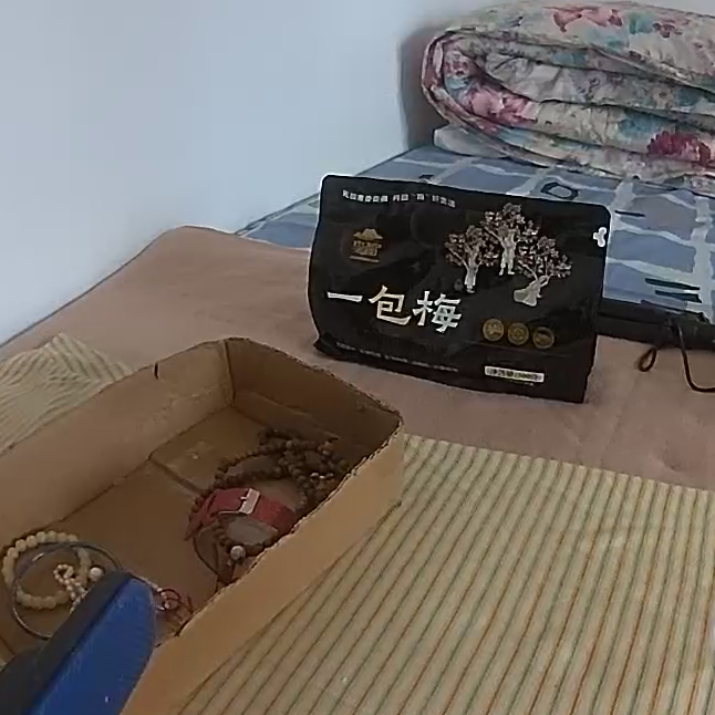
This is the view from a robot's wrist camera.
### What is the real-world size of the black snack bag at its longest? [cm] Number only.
23.3

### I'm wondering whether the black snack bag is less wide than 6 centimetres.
no

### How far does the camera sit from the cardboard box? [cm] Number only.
41.8

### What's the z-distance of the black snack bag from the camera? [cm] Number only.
52.8

